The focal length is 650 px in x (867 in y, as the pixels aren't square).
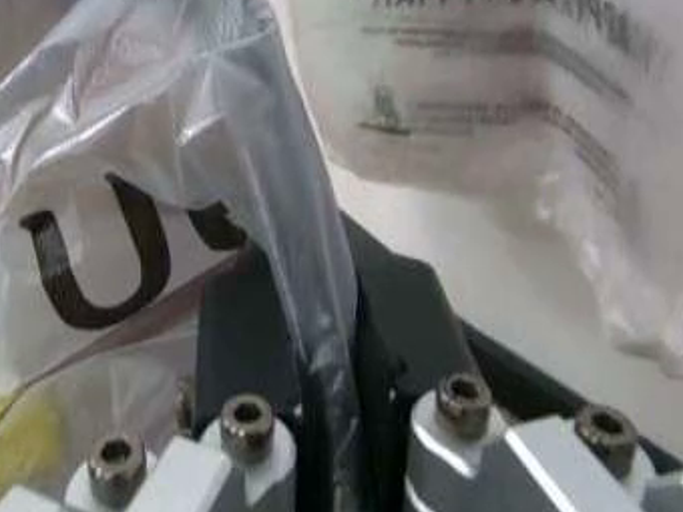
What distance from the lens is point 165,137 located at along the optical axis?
0.364 ft

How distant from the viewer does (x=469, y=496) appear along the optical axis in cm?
8.9

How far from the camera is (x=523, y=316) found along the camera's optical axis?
1.784ft

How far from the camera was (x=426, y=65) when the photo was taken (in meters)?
0.445

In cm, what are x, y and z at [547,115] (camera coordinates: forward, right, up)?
(42.4, 12.3, 6.4)

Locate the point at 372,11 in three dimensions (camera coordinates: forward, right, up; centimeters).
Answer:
(44.4, 1.9, 12.2)

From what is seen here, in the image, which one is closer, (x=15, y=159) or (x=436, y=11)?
(x=15, y=159)

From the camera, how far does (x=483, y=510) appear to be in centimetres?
8.7

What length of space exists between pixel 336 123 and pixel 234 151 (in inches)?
15.13

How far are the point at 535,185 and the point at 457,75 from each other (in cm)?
7.3

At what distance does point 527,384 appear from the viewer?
56.7cm

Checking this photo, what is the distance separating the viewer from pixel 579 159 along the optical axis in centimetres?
40.8

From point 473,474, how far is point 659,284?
0.995ft

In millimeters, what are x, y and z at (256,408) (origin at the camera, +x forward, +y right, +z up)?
(88, -12, -16)

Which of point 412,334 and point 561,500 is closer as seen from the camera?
point 561,500

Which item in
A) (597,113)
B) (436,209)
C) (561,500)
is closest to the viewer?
(561,500)

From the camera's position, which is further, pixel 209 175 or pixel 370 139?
pixel 370 139

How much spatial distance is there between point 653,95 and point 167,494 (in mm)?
320

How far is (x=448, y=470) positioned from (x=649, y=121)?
0.963 feet

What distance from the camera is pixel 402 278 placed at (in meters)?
0.116

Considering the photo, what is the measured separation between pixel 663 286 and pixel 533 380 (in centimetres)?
21.7

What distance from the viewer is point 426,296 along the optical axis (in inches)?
4.44

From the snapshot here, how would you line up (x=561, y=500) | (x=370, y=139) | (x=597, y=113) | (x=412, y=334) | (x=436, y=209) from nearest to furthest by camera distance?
1. (x=561, y=500)
2. (x=412, y=334)
3. (x=597, y=113)
4. (x=370, y=139)
5. (x=436, y=209)
